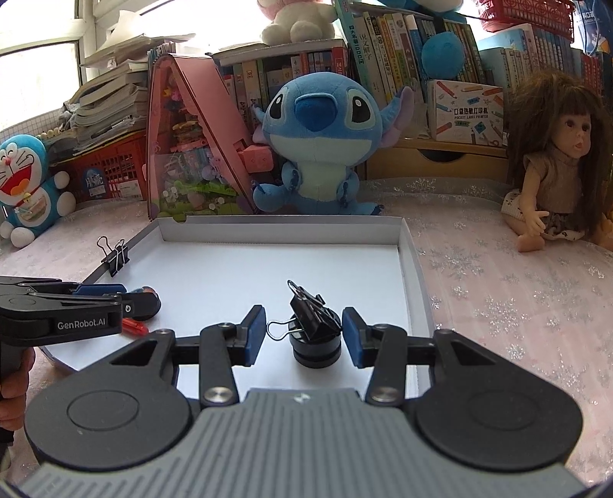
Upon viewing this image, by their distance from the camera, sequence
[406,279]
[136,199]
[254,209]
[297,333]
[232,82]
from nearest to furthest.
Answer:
[297,333] < [406,279] < [254,209] < [232,82] < [136,199]

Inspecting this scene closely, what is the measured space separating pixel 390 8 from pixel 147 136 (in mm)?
436

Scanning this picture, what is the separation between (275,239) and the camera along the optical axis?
31.6 cm

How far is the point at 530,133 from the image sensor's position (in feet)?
0.835

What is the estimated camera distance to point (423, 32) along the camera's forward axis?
1.128 ft

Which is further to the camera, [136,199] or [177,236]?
[136,199]

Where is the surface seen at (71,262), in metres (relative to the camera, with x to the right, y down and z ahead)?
(-0.342, 0.028, 0.320)

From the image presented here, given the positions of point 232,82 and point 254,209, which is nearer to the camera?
point 254,209

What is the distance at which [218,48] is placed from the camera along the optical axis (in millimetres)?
531

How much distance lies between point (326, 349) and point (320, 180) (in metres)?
0.215

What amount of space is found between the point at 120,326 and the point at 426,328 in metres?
0.194

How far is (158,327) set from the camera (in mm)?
216

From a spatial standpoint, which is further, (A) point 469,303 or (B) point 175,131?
(B) point 175,131

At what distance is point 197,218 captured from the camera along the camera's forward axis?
32.9 centimetres

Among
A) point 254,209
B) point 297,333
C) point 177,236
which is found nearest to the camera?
point 297,333

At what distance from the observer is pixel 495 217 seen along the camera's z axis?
12.96 inches

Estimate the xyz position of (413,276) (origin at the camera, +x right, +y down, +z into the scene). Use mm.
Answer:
(89, 26, 219)

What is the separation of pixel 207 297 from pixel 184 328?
0.133 ft

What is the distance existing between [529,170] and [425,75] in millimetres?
225

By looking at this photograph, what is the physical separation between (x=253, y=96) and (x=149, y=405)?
0.475 metres

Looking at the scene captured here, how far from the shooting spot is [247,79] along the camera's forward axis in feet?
1.357

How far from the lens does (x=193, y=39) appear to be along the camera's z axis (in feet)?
1.483

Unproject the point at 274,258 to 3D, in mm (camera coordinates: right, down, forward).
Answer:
(-29, 15, 294)
